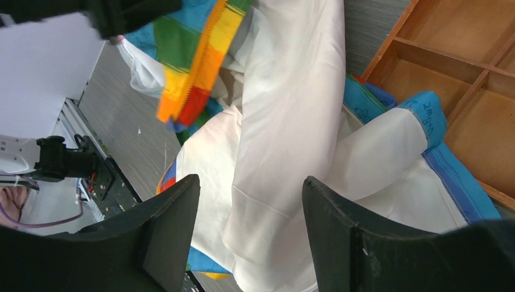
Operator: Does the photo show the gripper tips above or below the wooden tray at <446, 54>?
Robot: below
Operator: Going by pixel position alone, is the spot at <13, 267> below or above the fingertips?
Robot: below
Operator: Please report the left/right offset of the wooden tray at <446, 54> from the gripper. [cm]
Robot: 17.6 cm to the right
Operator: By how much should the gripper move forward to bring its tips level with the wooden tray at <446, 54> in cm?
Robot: approximately 13.2 cm
